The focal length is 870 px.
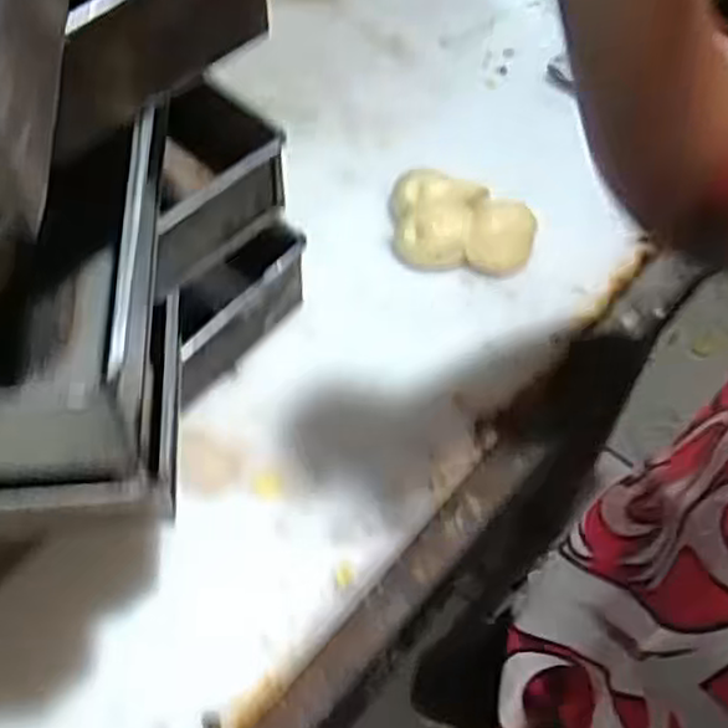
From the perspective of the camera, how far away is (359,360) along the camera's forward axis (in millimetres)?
606

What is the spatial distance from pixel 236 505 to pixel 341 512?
65mm

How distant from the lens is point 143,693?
0.477m

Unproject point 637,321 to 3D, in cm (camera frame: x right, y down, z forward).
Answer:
(20.0, -3.1, 64.6)

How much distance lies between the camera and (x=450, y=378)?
0.600 m

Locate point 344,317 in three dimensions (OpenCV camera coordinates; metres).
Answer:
(-0.014, -0.033, 0.623)

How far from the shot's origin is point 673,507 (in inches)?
13.56

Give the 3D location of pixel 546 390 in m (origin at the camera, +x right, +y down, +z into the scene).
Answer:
(0.126, 0.019, 0.609)

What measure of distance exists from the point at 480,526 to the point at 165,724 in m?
0.226

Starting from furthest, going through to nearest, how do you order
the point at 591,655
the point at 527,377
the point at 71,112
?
the point at 527,377
the point at 591,655
the point at 71,112

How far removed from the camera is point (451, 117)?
0.750m

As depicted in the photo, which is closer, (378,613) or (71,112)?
(71,112)

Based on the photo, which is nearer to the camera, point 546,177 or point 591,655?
point 591,655

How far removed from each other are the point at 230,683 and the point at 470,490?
191 mm

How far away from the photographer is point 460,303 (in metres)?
0.635

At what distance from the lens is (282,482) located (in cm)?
55.1

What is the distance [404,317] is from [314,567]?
0.644 feet

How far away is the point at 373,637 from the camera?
1.684ft

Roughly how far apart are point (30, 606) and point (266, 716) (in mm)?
148

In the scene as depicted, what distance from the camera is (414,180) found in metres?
0.655

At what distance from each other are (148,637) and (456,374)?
10.43 inches

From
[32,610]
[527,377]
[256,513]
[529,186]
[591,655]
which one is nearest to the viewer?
[591,655]
